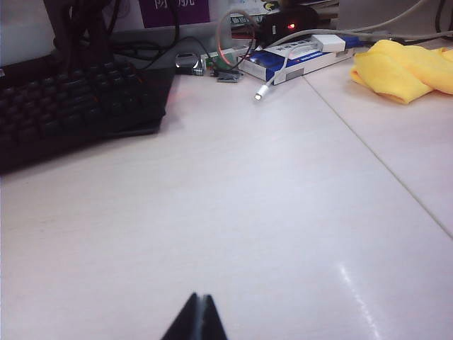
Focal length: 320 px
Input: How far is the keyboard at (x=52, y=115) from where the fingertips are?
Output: 0.359 m
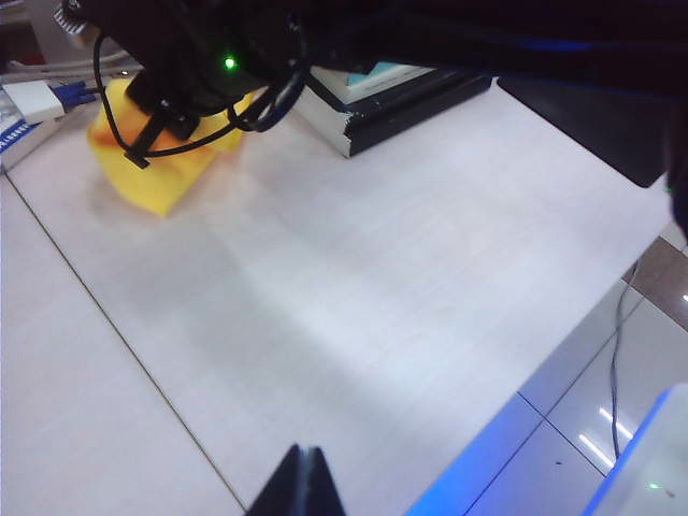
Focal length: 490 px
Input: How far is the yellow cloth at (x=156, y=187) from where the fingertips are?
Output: 0.450 m
